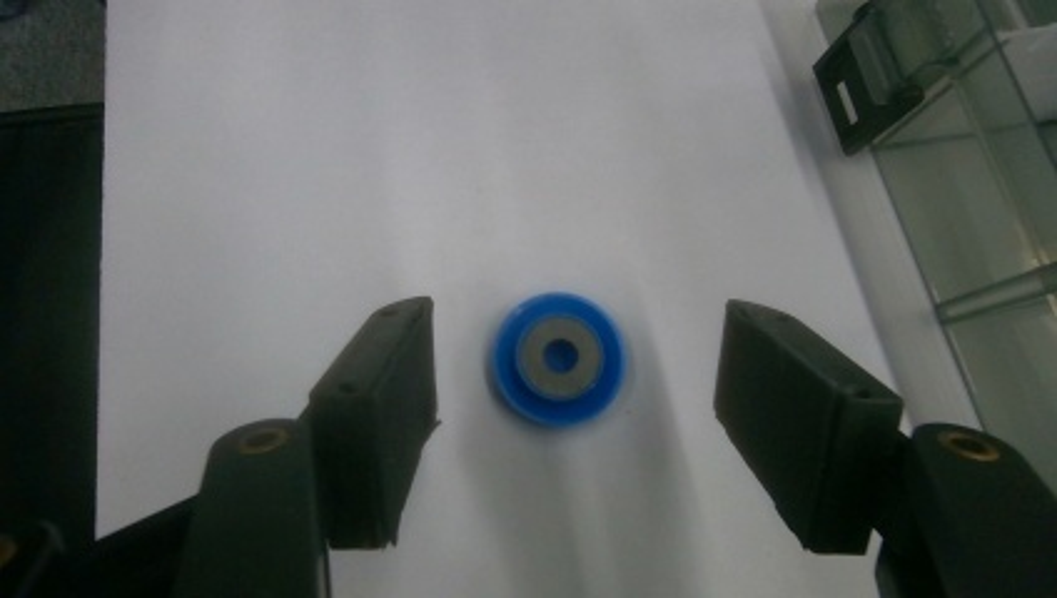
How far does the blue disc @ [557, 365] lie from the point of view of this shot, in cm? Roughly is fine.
12
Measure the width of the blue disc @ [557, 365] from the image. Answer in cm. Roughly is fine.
3
